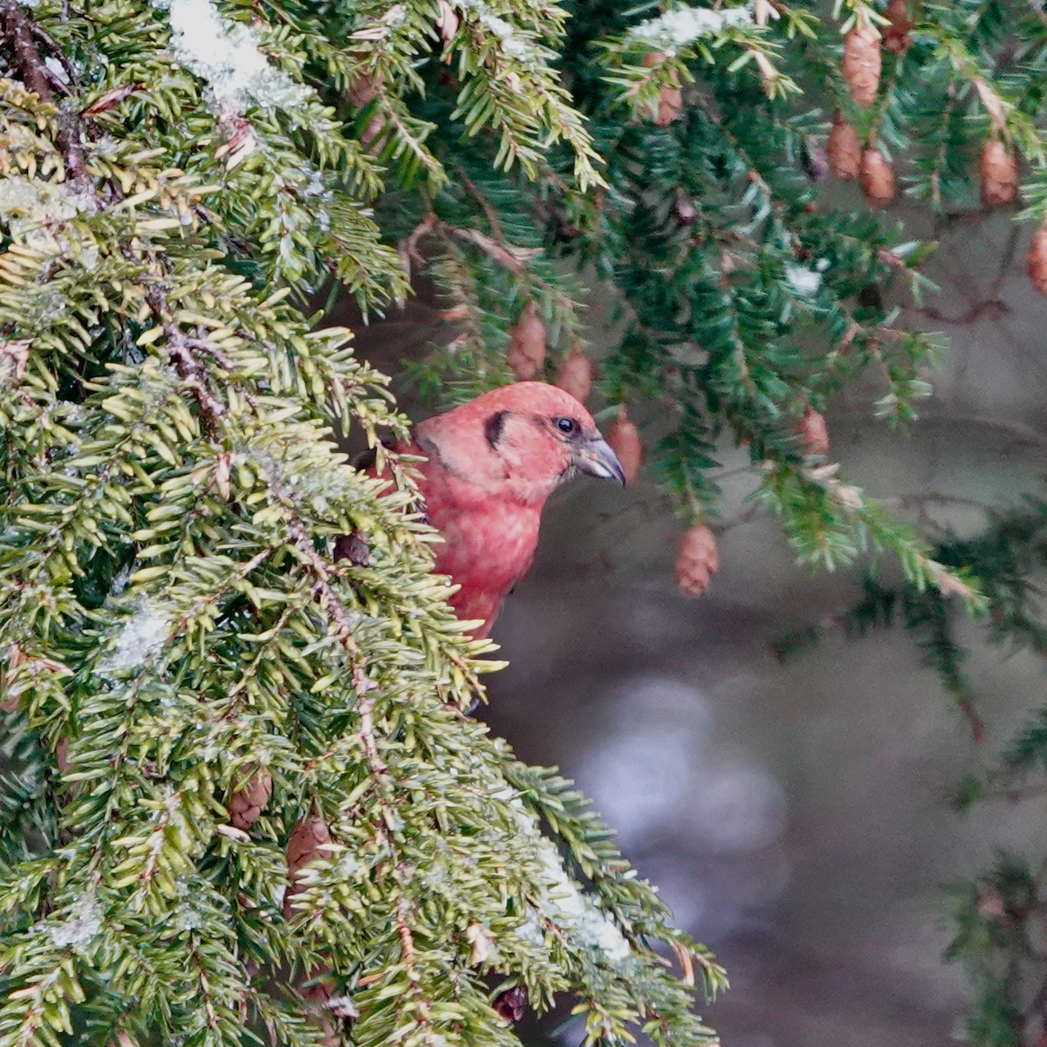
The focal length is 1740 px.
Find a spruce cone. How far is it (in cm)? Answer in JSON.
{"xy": [303, 852], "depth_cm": 36.3}
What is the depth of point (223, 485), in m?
0.33
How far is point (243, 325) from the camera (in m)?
0.35
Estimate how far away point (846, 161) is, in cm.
50.5
